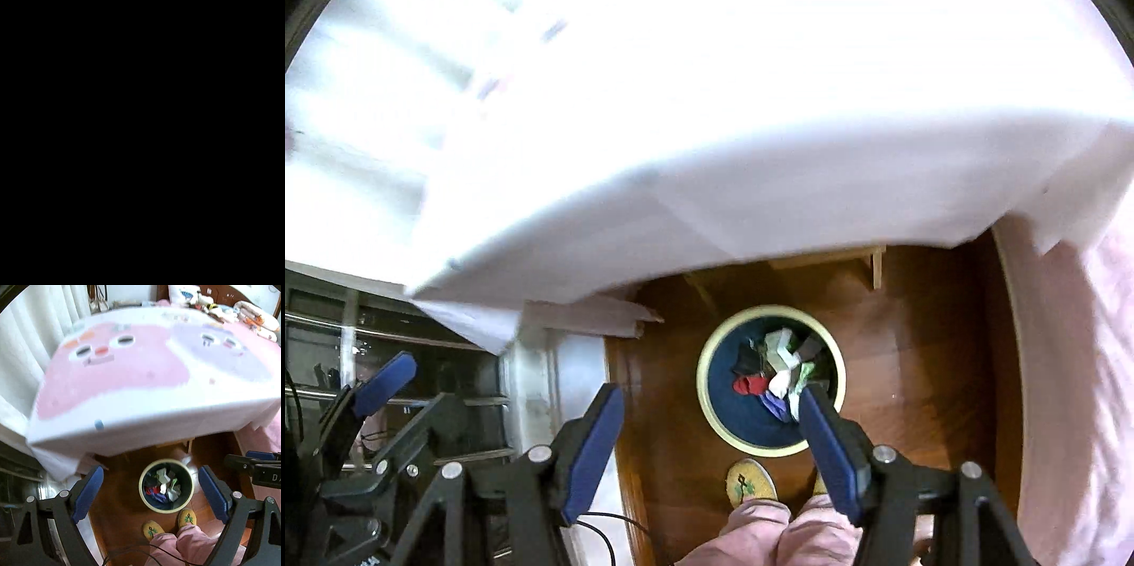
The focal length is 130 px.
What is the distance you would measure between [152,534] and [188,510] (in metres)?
0.254

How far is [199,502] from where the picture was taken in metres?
0.659

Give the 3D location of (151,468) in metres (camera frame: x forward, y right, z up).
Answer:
(0.595, 0.049, -0.201)

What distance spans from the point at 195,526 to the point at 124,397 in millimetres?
715

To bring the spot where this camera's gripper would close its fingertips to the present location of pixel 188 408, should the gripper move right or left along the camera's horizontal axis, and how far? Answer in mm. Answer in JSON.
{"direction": "right", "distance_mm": 66}

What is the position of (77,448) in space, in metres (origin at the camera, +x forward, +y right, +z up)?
(0.236, -0.123, -0.043)

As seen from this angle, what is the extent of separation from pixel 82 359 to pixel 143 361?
0.488 feet

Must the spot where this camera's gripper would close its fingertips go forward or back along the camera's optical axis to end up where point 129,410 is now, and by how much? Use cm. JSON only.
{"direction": "forward", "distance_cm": 6.7}

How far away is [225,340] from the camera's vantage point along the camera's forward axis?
1.013 ft

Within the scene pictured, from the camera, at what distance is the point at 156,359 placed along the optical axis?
24.8 centimetres

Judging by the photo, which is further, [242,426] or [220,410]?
[242,426]

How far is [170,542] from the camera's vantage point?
43.9cm

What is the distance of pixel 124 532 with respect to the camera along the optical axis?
0.612 metres

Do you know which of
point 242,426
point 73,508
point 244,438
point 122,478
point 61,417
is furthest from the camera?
point 122,478

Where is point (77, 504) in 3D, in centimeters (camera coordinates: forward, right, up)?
(6.6, -4.0, -4.8)

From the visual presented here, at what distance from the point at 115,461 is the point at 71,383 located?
65.0cm

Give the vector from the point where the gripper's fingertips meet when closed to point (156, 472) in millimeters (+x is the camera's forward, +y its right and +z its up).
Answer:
(511, 73, -199)

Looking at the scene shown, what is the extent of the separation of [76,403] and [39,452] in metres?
0.130

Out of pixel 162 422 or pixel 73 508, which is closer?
pixel 73 508

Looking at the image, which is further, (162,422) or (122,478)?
(122,478)

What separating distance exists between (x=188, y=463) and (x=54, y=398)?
78.7cm

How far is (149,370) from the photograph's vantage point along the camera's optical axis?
233mm

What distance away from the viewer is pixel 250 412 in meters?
0.239

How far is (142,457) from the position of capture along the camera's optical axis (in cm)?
81.1

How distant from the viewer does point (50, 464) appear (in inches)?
9.53

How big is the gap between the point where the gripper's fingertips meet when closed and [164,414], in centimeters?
9.0

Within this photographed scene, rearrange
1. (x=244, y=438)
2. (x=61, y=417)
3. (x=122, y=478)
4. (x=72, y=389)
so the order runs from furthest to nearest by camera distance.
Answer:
1. (x=122, y=478)
2. (x=244, y=438)
3. (x=72, y=389)
4. (x=61, y=417)
